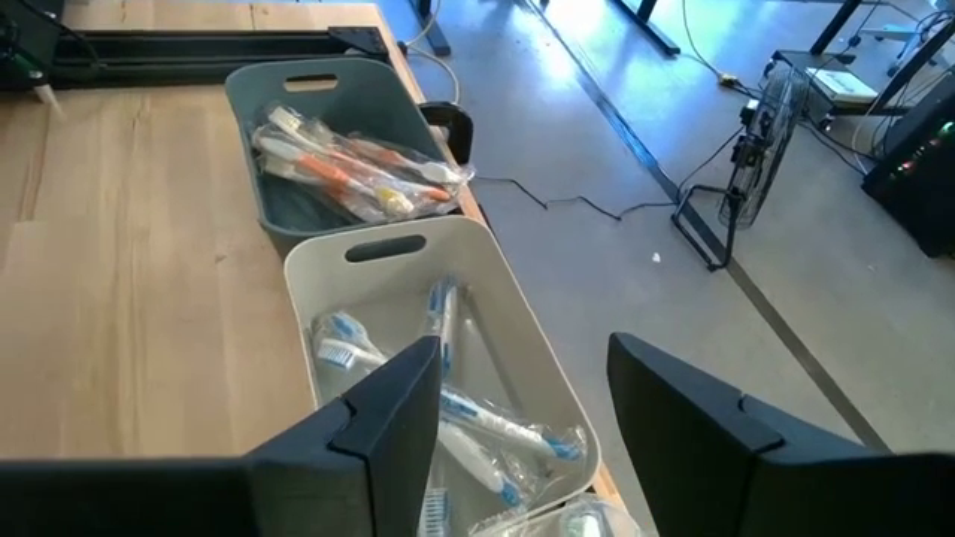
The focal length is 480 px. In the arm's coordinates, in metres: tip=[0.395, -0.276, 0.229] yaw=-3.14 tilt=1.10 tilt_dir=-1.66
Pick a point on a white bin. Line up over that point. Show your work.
White bin: pixel (515, 336)
Spot straight below the gripper: below the image
Error right in the image ≈ 0.040 m
Error up in the image ≈ 0.124 m
Image right, in the arm's axes = (cos(yaw), sin(yaw)) = (cos(-3.14), sin(-3.14)) = (-1.000, -0.002)
Image up, in the arm's axes = (-sin(yaw), cos(yaw)) = (0.002, -1.000)
Move = error right × image right + error up × image up = 0.040 × (-1.000, -0.002) + 0.124 × (0.002, -1.000) = (-0.040, -0.124) m
Goal = tip + move = (0.395, -0.276) + (-0.040, -0.124) = (0.355, -0.400) m
Length of the move = √((-0.040)² + (-0.124)²) = 0.130 m
Lined up before moving (within 0.02 m)? 0.130 ≥ 0.02, so no
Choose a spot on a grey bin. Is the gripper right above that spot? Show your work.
Grey bin: pixel (306, 105)
Spot straight below the gripper: below the image
Error right in the image ≈ -0.151 m
Error up in the image ≈ 0.349 m
Image right, in the arm's axes = (cos(yaw), sin(yaw)) = (cos(-3.14), sin(-3.14)) = (-1.000, -0.002)
Image up, in the arm's axes = (-sin(yaw), cos(yaw)) = (0.002, -1.000)
Move = error right × image right + error up × image up = -0.151 × (-1.000, -0.002) + 0.349 × (0.002, -1.000) = (0.152, -0.349) m
Goal = tip + move = (0.395, -0.276) + (0.152, -0.349) = (0.547, -0.625) m
Length of the move = √(0.152² + (-0.349)²) = 0.381 m
Lined up (within 0.02 m)? 0.381 ≥ 0.02, so no
